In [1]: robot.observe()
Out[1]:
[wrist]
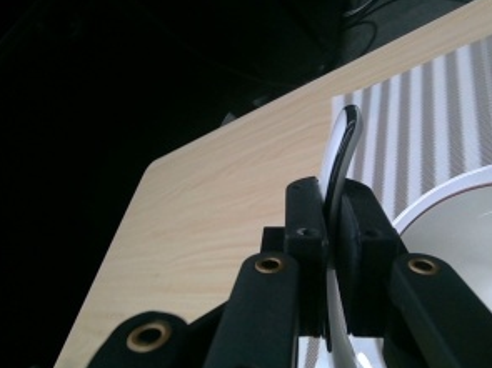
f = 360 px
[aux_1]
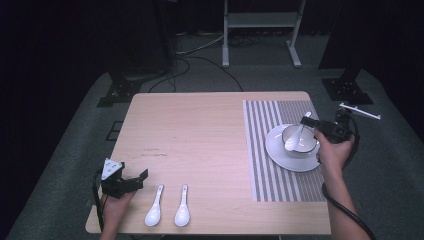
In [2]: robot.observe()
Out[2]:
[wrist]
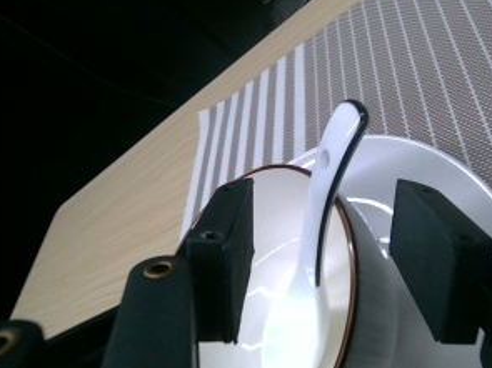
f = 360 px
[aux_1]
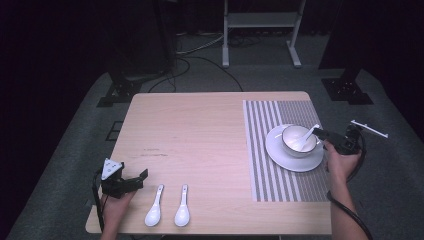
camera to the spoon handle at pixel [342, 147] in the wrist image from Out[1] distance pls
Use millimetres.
96
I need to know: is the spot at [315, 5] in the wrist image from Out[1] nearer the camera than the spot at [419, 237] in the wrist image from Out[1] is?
nope
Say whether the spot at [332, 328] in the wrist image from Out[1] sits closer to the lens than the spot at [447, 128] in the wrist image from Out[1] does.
yep
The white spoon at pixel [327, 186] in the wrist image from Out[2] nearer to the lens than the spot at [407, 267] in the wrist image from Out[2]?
nope
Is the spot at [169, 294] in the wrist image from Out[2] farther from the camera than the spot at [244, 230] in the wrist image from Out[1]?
nope
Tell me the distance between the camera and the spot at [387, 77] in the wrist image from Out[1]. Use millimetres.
371
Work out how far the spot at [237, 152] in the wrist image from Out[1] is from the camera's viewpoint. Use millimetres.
533
